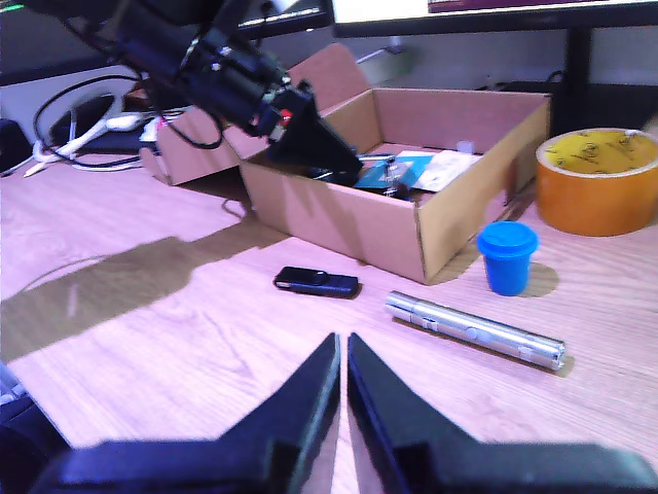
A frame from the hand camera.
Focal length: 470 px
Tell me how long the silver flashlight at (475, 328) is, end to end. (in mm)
Around 112 mm

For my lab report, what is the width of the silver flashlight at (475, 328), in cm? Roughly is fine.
Around 2 cm

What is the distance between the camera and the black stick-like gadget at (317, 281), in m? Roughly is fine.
Around 0.36 m

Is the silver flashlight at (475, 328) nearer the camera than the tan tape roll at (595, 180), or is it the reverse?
The silver flashlight

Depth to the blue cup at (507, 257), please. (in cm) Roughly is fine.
Around 29 cm

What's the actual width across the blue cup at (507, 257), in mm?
Around 32 mm

